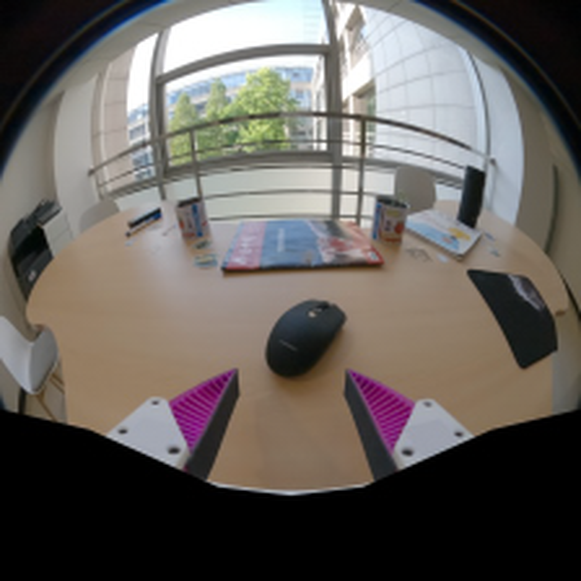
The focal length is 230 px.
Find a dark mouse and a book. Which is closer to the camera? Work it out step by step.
Dark mouse: pixel (304, 330), depth: about 22.5 cm
Book: pixel (265, 245), depth: about 42.9 cm
Depths: 22.5 < 42.9
Closer to the camera: dark mouse
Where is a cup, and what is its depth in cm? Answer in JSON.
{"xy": [390, 213], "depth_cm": 39.3}
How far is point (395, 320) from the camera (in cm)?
27.5
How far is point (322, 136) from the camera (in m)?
1.401
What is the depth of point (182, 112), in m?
1.281
